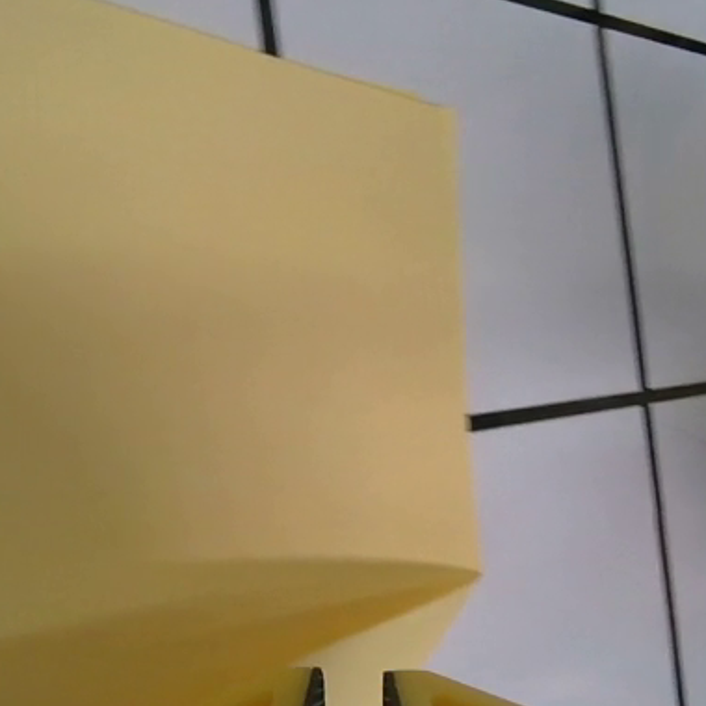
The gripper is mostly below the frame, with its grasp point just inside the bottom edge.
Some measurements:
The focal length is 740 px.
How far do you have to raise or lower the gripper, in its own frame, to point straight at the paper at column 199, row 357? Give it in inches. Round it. Up 1 inch
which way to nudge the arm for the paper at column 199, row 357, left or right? Left
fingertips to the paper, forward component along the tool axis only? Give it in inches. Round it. 2 inches
